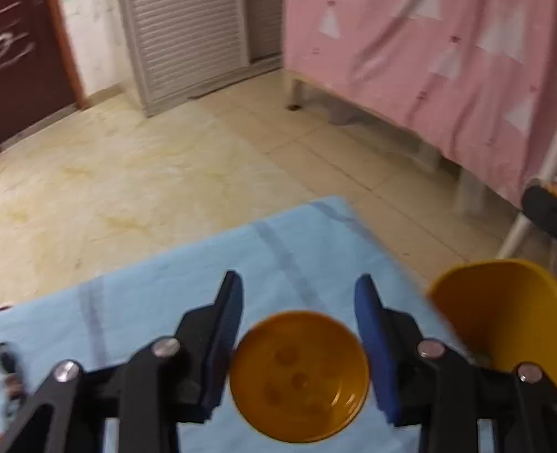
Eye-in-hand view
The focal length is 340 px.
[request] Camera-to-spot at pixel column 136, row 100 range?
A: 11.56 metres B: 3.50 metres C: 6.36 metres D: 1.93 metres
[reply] D: 1.93 metres
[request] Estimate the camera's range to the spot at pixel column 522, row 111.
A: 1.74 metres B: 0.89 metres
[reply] B: 0.89 metres
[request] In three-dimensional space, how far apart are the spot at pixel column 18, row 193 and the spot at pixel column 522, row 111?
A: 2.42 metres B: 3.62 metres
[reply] A: 2.42 metres
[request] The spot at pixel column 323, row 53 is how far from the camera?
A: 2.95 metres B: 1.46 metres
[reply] B: 1.46 metres
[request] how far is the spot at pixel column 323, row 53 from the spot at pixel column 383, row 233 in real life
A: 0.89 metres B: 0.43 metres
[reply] A: 0.89 metres
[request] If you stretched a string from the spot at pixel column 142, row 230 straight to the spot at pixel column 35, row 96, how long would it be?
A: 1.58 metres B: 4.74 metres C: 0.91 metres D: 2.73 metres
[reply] A: 1.58 metres
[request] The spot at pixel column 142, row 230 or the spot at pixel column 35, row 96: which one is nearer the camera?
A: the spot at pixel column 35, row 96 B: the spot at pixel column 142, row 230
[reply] B: the spot at pixel column 142, row 230
